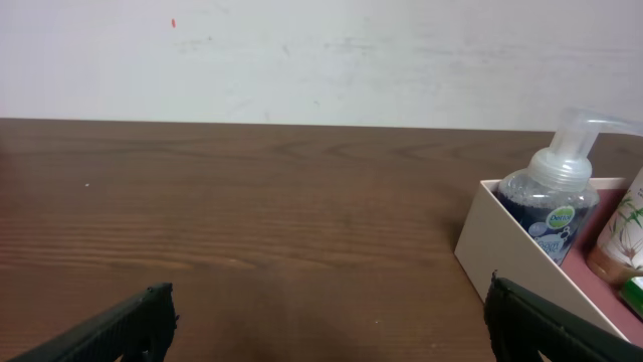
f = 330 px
In camera coordinates, the spot at pixel [511, 155] has a depth of 547 millimeters.
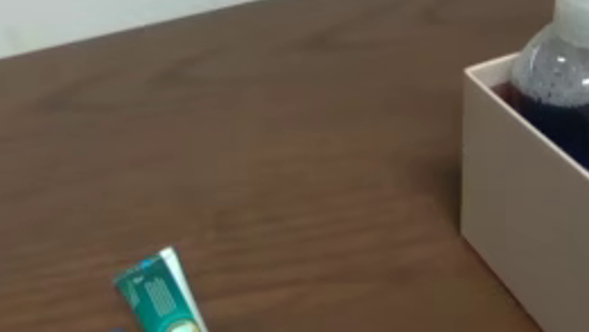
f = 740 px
In camera coordinates, the spot at pixel [502, 86] has a depth of 318 millimeters.
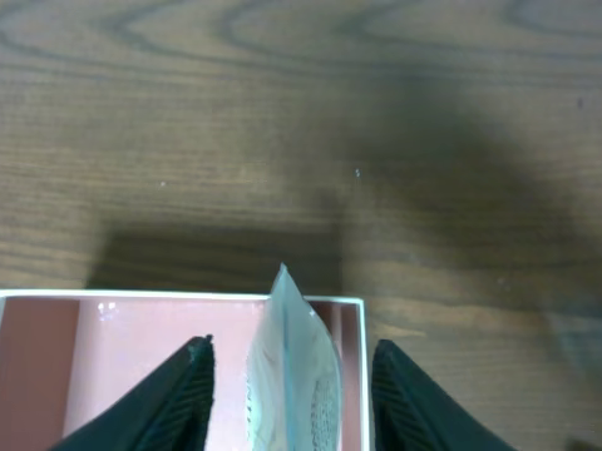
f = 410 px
In camera coordinates, the spot at pixel [449, 263] has a depth of 293 millimeters.
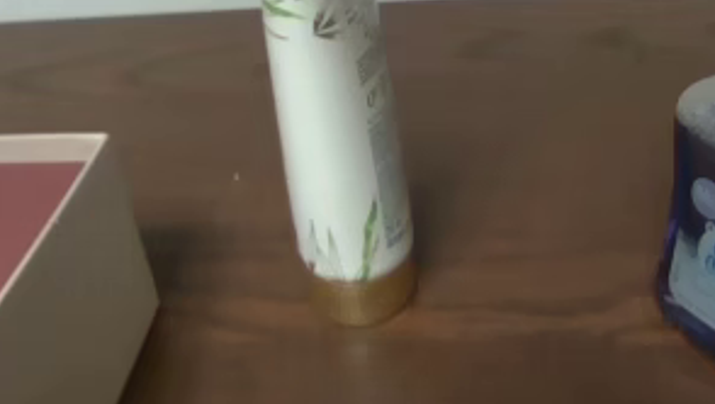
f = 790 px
In camera coordinates, the spot at pixel [640, 15] has a depth of 540 millimeters.
